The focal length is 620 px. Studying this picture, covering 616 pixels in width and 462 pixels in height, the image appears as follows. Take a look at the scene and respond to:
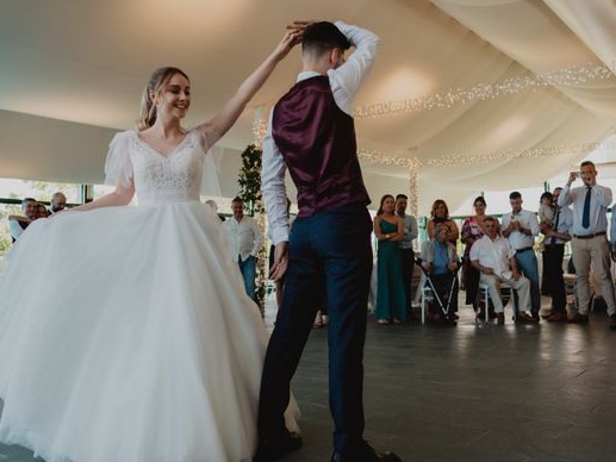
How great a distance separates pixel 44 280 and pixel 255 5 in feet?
19.7

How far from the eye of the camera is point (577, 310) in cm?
670

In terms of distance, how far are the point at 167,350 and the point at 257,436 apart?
0.46 meters

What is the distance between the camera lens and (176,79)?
237 cm

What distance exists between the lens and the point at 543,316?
24.2 feet

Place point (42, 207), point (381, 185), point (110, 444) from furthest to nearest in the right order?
point (381, 185), point (42, 207), point (110, 444)

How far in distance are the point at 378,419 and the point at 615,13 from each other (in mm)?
5765

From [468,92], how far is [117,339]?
9859 mm

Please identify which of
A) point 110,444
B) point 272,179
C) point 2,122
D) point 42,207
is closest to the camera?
point 110,444

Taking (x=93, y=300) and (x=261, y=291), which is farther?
(x=261, y=291)

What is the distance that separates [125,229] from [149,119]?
53 centimetres

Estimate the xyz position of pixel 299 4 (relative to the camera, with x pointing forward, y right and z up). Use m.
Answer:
(7.49, -0.10, 2.77)

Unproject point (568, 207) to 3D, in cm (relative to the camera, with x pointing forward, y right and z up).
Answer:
(708, 303, 27)

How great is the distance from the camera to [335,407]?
191cm

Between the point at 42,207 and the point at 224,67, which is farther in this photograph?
the point at 224,67

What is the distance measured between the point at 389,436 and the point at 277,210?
3.13 feet

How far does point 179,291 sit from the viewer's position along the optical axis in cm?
196

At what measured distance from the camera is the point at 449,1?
692 centimetres

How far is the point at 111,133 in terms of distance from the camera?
1111cm

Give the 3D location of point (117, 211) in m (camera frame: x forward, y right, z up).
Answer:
(2.22, -0.68, 0.07)

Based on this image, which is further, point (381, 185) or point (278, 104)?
point (381, 185)

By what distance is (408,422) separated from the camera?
2.53 m

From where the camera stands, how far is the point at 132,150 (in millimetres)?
2341
